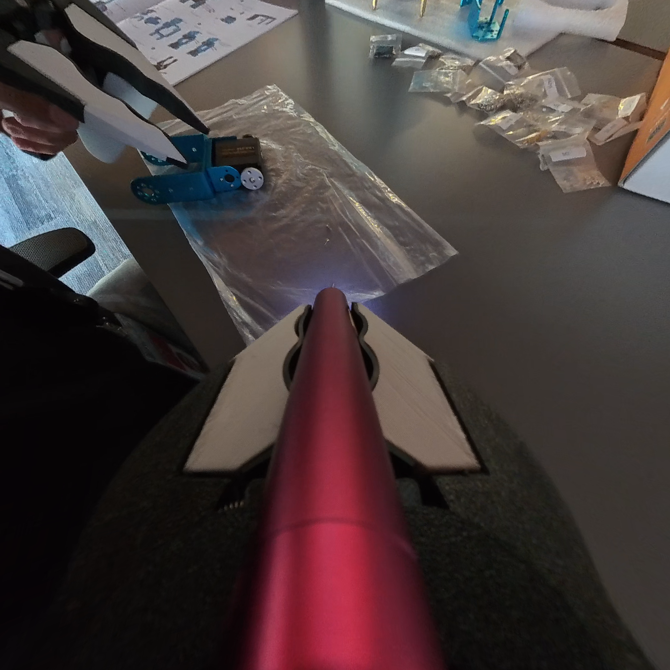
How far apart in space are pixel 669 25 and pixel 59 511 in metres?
0.769

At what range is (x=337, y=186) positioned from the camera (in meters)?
0.257

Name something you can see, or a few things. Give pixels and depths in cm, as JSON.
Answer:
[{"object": "chair", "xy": [50, 250], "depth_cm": 39.5}, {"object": "printed sheet", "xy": [203, 29], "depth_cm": 40.6}, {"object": "orange box", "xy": [649, 134], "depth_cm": 22.7}, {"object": "red electric screwdriver", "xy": [326, 453], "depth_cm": 5.6}]

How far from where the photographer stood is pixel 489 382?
0.576ft

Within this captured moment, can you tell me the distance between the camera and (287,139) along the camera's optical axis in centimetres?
29.0

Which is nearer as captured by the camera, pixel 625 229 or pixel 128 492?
pixel 128 492

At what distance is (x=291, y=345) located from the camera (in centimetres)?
10.2

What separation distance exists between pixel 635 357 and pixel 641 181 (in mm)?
156

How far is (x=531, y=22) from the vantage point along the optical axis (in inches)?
13.67

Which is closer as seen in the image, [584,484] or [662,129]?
[584,484]

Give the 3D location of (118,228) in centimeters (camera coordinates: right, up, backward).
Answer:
(-19.1, 9.5, -24.9)

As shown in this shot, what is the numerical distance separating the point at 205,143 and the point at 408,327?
0.797ft

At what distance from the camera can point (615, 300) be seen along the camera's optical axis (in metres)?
0.194

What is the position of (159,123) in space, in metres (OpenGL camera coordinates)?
(-0.194, 0.235, -0.311)

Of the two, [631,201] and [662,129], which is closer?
[662,129]

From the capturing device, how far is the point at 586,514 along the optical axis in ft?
0.474

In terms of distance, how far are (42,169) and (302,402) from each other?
2.324 meters

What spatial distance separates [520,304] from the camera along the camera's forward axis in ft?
0.647
